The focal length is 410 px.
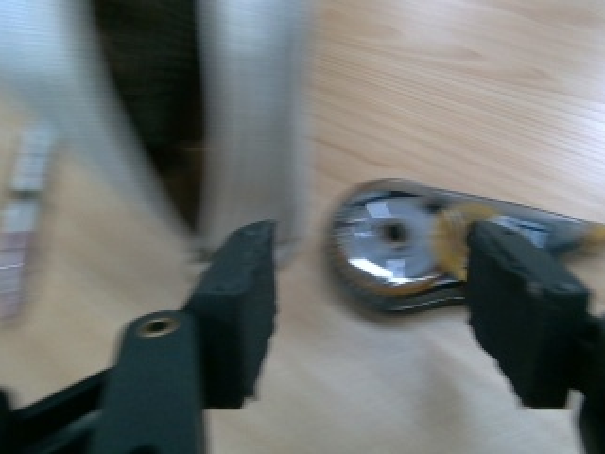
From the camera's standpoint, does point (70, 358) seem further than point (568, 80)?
No

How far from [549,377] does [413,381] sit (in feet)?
0.205

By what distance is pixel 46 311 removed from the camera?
6.33 inches

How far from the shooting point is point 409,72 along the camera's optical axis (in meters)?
0.212

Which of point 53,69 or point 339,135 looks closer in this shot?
point 53,69

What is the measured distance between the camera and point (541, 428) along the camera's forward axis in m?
0.112

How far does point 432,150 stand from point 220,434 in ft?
0.451

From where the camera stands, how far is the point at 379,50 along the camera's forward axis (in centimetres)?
22.7

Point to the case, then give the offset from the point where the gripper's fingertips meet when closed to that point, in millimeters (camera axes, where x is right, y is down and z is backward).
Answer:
(250, 104), offset (-30, -35, 14)

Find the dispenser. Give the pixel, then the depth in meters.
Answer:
(401,248), 0.144 meters

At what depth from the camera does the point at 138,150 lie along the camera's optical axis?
110mm

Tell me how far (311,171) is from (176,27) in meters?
0.082

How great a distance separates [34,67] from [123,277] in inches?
3.53

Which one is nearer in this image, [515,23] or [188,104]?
[188,104]

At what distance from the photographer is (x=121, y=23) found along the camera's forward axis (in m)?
0.110

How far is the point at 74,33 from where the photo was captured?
0.093 metres

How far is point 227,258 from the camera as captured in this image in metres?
0.082

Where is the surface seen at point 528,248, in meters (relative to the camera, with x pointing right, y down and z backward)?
(0.046, 0.004, -0.079)

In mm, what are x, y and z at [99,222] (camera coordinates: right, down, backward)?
(-86, -2, -182)
